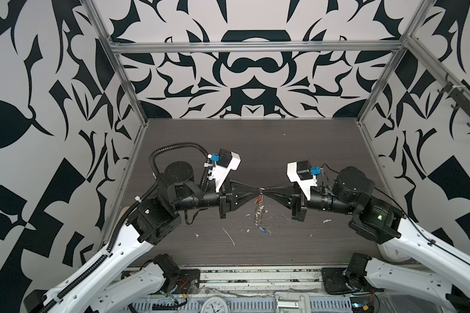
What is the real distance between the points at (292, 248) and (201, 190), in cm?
48.8
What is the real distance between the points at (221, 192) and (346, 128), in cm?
96.8
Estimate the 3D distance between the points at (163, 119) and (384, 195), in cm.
109.4
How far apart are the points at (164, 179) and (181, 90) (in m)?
0.788
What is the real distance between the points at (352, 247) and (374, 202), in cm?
41.7
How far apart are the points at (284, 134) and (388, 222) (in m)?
0.742
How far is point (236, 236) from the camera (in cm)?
84.7
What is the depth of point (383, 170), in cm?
109.0
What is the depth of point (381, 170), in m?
1.087
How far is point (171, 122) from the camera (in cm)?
127.1
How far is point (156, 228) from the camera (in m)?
0.451
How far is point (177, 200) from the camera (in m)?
0.471
